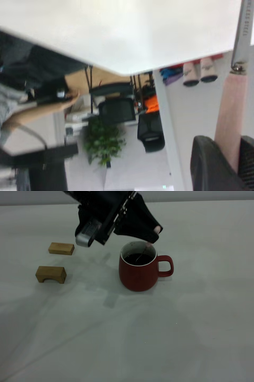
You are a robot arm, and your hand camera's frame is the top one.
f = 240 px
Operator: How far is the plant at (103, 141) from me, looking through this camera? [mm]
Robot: Close to 3146 millimetres.
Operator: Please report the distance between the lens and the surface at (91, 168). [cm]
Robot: Roughly 301.0 centimetres from the viewpoint.
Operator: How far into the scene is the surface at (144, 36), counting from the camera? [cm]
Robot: Roughly 37.2 centimetres.
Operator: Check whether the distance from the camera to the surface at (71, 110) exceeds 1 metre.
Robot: yes
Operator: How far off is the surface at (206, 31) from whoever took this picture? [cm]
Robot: It's 40.2 centimetres away.
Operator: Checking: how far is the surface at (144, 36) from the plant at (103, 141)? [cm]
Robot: 287.1 centimetres or so.
